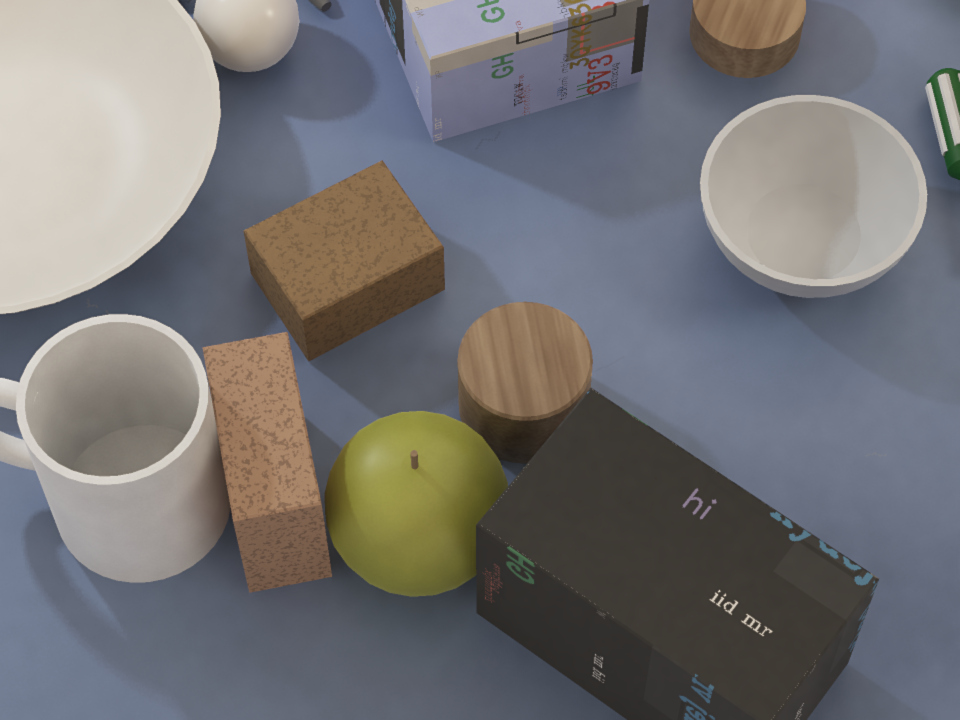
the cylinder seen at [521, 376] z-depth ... 86.9 cm
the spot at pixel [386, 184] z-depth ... 91.3 cm
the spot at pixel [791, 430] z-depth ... 90.0 cm
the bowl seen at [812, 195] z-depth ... 94.6 cm
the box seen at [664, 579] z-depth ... 78.6 cm
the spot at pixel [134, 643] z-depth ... 86.0 cm
